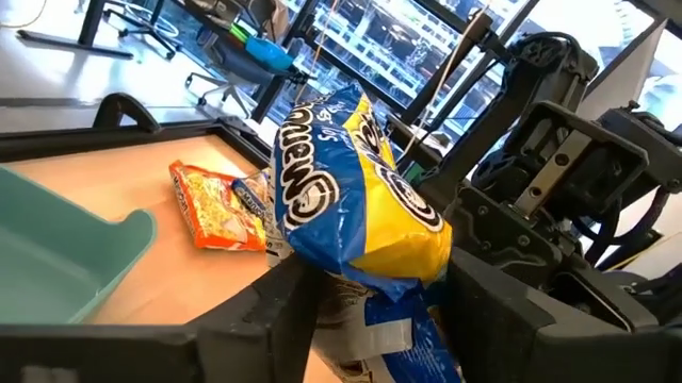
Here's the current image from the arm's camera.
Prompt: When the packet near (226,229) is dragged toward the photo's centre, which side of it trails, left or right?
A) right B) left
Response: B

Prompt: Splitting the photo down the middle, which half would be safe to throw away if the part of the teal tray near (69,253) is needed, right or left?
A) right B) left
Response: A

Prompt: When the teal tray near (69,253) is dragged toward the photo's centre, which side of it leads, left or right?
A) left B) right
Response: B

